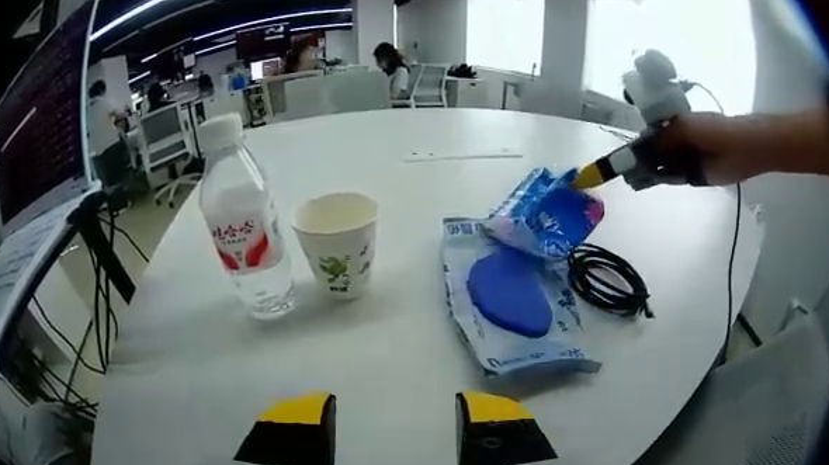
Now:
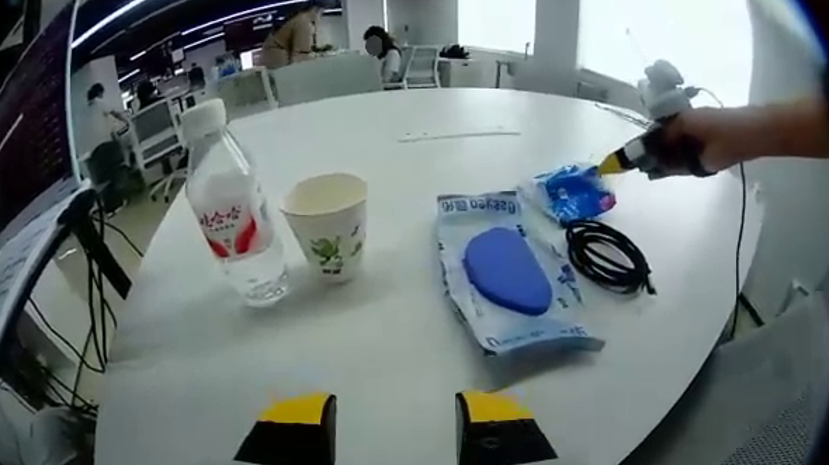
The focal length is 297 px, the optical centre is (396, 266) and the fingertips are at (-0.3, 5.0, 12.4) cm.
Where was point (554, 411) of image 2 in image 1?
[551, 429]
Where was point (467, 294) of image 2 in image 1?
[470, 315]
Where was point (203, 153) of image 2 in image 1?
[217, 165]
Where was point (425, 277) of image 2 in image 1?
[429, 297]
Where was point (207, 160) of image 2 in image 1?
[221, 173]
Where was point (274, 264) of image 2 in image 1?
[282, 279]
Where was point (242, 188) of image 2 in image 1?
[256, 204]
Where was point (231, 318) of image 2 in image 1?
[238, 328]
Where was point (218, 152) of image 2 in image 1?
[233, 165]
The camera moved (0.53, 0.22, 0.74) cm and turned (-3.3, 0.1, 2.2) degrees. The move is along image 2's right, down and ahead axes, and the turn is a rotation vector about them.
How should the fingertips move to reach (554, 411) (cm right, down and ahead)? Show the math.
Same point in image 1: (551, 429)
Lens distortion: too large to triangulate
Depth by eye ≈ 16.9 cm
Right of the camera ≈ 11.1 cm
Down from the camera ≈ 10.2 cm
Offset = (right, down, depth) − fingertips = (11.1, 10.2, 16.9) − (-0.3, 5.0, 12.4) = (11.4, 5.2, 4.5) cm
Would the fingertips close on that exact spot? no
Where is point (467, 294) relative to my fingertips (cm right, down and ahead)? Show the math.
Same point in image 1: (470, 315)
Lens distortion: small
Without the rotation = (470, 315) rotated by (3.3, -0.1, -2.2) degrees = (470, 295)
Disparity in x = 470 − 467 = 3 px, too small to triangulate
Depth by eye ≈ 23.8 cm
Right of the camera = (x − centre x) × depth / focal length = (467 − 396) × 23.8 / 297 = 5.7 cm
Down from the camera = (y − centre y) × depth / focal length = (294 − 266) × 23.8 / 297 = 2.2 cm
Offset = (right, down, depth) − fingertips = (5.7, 2.2, 23.8) − (-0.3, 5.0, 12.4) = (6.0, -2.8, 11.4) cm
Would the fingertips close on that exact spot? no
